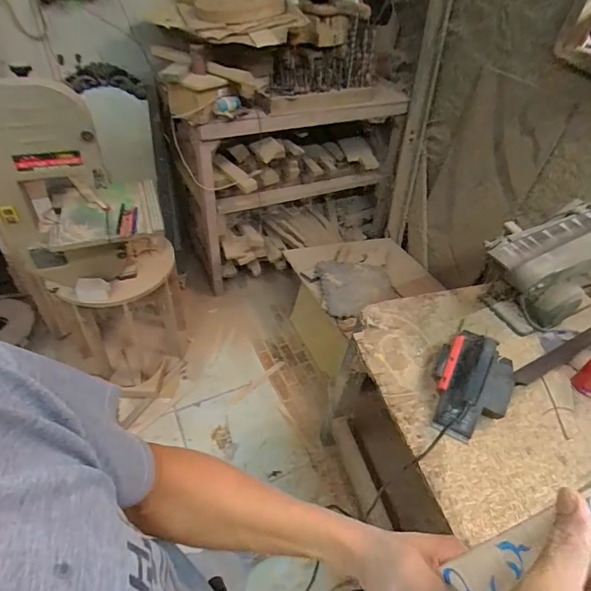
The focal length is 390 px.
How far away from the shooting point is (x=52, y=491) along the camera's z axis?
21.0 cm

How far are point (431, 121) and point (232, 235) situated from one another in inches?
39.36

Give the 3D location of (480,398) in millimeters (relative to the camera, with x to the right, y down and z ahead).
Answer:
(369, 204, 796)

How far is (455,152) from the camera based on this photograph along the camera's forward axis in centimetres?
168.1

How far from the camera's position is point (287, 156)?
1.588 metres

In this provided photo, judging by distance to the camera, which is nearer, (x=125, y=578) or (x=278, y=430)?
(x=125, y=578)

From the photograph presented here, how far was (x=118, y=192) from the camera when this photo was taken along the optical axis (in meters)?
1.174

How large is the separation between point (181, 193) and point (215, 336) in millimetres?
661

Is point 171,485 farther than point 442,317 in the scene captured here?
No

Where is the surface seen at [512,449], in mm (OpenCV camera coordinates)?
(431, 304, 796)

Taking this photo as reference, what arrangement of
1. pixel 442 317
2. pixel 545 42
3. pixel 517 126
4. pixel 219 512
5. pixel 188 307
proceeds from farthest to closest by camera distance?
pixel 188 307 > pixel 517 126 > pixel 545 42 > pixel 442 317 > pixel 219 512

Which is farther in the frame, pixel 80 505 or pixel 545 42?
pixel 545 42

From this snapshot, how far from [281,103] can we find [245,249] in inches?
24.03

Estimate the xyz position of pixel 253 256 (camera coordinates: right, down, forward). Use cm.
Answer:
(-18.8, -17.5, 175.4)

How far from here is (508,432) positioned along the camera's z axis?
0.821 m

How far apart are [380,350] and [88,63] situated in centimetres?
142.7

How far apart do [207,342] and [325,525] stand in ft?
4.670

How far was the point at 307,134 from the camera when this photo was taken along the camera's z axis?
5.202 ft

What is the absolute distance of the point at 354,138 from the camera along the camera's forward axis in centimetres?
180.1

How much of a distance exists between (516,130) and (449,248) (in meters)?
0.511

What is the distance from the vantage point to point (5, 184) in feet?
3.220

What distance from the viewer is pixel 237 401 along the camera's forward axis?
156.4 centimetres

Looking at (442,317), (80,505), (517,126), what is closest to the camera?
(80,505)
